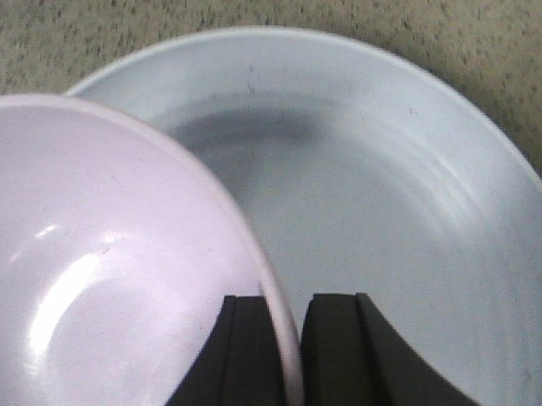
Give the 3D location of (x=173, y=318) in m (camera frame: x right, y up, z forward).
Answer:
(-0.029, -0.035, 0.159)

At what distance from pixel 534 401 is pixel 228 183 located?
0.137m

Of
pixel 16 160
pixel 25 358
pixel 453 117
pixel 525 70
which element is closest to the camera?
pixel 16 160

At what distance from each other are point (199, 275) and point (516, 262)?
0.116 m

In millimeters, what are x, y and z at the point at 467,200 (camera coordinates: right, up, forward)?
(76, 1, 196)

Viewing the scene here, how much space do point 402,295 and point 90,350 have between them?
112mm

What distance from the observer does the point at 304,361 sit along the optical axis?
0.320 ft

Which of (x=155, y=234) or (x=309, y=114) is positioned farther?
(x=309, y=114)

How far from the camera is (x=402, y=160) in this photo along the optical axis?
204 millimetres

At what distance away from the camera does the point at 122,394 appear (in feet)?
0.537

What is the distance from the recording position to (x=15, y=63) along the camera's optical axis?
0.789 feet

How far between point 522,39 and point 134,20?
0.572 ft

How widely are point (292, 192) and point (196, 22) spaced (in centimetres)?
9.4

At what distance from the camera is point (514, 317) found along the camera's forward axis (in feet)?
0.610

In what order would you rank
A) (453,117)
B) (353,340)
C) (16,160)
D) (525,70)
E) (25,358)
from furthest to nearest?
(525,70)
(453,117)
(25,358)
(16,160)
(353,340)

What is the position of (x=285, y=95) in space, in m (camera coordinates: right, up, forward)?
(0.006, 0.044, 0.209)

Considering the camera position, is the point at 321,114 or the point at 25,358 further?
the point at 321,114

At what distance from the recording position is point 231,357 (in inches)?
3.69

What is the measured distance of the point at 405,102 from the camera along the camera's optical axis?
198 millimetres

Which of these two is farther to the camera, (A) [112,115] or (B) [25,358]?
(B) [25,358]

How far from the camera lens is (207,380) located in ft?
0.283

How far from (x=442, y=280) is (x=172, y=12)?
16.7 centimetres

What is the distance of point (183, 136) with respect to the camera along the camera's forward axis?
0.210m
